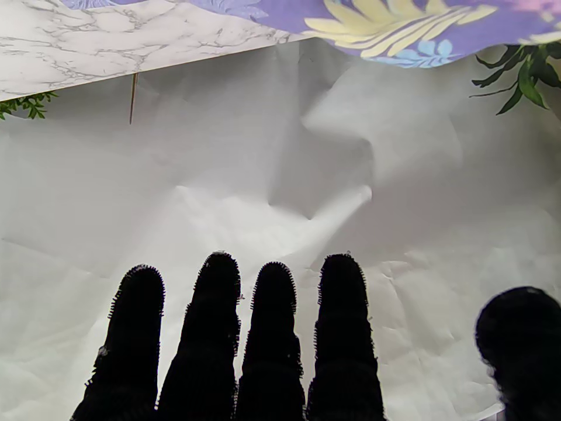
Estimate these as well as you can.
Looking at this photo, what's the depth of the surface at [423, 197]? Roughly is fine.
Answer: ~863 millimetres
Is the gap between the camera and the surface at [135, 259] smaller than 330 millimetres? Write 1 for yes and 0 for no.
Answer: 0
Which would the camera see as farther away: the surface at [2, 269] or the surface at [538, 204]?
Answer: the surface at [538, 204]
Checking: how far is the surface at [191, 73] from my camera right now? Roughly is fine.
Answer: ~595 millimetres
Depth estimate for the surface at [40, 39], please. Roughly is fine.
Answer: ~267 millimetres
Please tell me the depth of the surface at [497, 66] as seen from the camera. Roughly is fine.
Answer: ~855 millimetres
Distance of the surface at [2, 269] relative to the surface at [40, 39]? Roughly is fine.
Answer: ~460 millimetres
